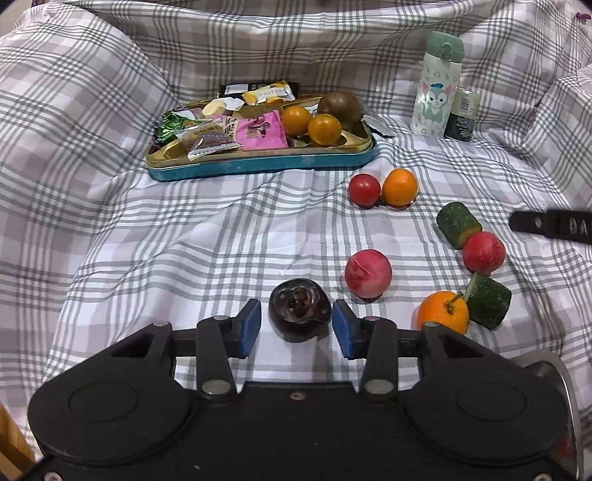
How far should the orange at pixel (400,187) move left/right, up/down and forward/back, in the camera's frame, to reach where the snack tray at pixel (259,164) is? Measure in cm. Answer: left 15.1; up 3.5; forward 4.9
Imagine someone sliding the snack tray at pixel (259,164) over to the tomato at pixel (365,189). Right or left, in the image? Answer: right
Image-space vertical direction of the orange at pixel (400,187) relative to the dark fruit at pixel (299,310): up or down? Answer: up
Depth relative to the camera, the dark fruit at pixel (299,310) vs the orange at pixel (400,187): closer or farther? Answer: closer
